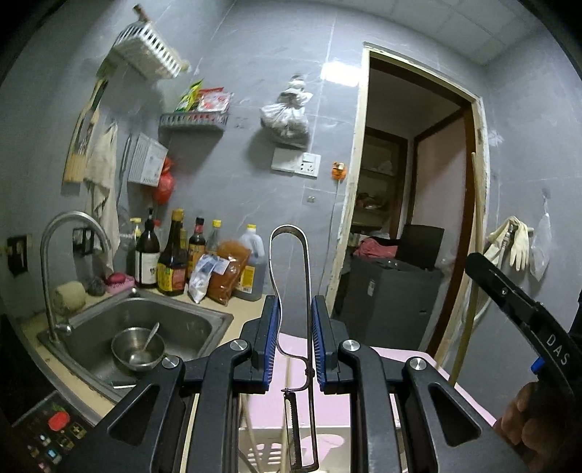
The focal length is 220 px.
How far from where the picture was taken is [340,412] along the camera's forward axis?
0.295m

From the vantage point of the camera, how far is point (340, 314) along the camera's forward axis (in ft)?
5.570

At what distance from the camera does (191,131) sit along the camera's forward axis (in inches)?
29.30

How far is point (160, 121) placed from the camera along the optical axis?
2.107ft

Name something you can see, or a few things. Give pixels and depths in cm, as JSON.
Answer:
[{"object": "metal peeler", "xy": [291, 291], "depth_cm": 82.8}]

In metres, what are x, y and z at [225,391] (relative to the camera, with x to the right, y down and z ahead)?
(-0.020, 0.044, 0.055)

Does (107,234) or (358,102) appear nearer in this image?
(107,234)

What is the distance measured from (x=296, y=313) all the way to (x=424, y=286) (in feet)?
2.941

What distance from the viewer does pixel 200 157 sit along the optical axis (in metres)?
0.767

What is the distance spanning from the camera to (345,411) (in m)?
0.298

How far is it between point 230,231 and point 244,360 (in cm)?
75.8

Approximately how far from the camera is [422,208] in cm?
165.1

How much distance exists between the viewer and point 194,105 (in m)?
0.665

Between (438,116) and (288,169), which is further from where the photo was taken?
(438,116)

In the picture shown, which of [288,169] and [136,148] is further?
[288,169]

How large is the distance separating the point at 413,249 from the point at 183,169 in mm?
1549

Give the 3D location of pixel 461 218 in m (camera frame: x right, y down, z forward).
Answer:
(1.056, -0.168, 1.099)

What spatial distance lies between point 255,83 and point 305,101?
0.251m
